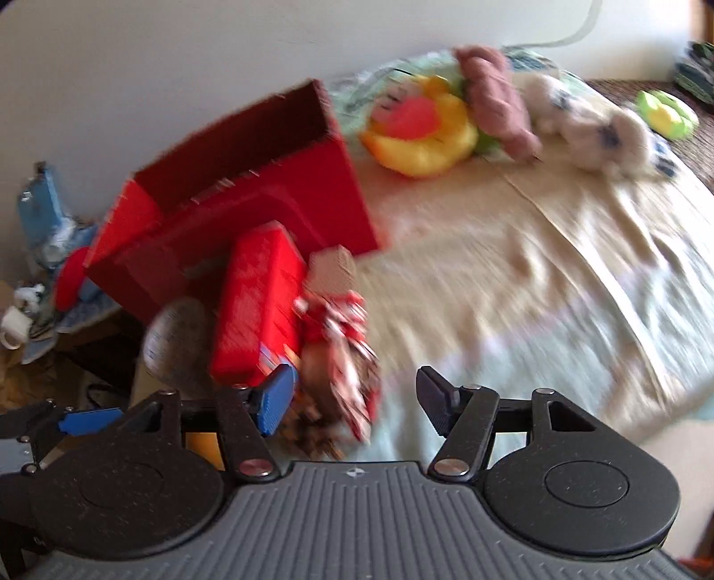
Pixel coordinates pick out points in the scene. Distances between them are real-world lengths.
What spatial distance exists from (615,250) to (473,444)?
29.8 centimetres

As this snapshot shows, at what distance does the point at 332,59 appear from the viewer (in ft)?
2.079

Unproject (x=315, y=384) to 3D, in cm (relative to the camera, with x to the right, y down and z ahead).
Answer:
(-3.0, 6.8, 23.0)

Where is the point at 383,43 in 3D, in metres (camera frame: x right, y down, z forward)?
(0.059, -0.564, 0.613)

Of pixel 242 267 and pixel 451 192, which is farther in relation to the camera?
pixel 451 192

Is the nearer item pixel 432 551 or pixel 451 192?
pixel 432 551

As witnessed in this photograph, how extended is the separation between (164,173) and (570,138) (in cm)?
54.3

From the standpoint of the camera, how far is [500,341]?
0.797ft

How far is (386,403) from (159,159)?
0.420m

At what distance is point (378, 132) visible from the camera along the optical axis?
1.312 ft

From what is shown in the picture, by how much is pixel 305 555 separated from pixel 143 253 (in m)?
0.311

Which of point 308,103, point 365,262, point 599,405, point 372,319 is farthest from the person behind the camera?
point 308,103

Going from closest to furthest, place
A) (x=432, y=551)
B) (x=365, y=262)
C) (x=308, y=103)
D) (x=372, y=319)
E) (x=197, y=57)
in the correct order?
(x=432, y=551)
(x=372, y=319)
(x=365, y=262)
(x=308, y=103)
(x=197, y=57)

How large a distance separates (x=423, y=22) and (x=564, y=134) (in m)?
0.491

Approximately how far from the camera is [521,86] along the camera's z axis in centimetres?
36.4

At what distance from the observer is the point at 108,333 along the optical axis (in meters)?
0.510

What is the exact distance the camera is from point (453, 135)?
329 mm

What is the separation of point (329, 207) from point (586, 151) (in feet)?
1.000

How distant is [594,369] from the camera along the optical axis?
0.202 meters

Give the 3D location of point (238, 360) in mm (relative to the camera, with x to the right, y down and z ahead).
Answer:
(-77, 46, 202)

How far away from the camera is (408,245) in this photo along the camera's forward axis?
1.062 ft

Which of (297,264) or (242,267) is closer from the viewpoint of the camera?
(242,267)

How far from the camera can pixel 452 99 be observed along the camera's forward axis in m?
0.304
